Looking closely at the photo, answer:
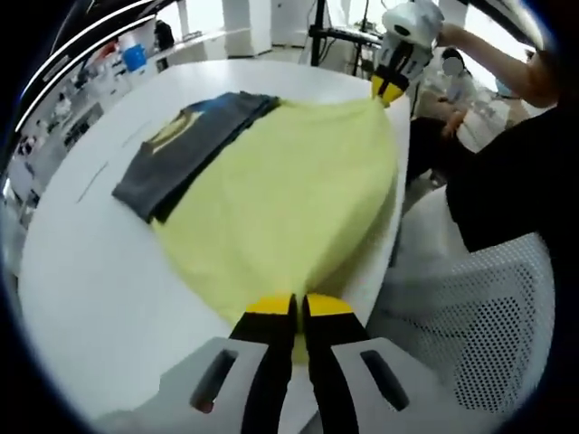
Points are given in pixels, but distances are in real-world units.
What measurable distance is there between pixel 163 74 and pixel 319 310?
3.727 feet

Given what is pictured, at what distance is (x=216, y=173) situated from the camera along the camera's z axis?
0.781ft

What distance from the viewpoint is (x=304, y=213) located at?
0.19 m

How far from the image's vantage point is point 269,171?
237 mm

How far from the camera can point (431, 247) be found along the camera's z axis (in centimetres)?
18.3

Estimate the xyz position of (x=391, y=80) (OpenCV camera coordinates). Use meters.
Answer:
(0.142, -0.202, 0.215)

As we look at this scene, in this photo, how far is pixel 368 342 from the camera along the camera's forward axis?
5.9cm

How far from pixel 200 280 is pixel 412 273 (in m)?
0.22

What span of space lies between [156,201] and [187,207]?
0.05 meters

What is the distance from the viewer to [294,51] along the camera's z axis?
3249mm

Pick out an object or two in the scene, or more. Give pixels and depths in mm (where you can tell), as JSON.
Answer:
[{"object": "folded dark garment", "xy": [190, 149], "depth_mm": 259}, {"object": "yellow garment", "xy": [289, 191], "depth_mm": 214}, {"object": "desk", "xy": [81, 271]}, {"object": "white mesh chair", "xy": [479, 334]}]

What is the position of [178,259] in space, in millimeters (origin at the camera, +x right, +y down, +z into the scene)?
(-127, 51, 173)

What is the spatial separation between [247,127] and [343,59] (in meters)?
2.30

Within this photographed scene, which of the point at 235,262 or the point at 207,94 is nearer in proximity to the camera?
the point at 235,262

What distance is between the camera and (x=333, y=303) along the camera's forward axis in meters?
0.10

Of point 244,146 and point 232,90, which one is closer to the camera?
point 244,146

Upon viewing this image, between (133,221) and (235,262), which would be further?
(133,221)

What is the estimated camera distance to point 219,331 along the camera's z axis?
145mm
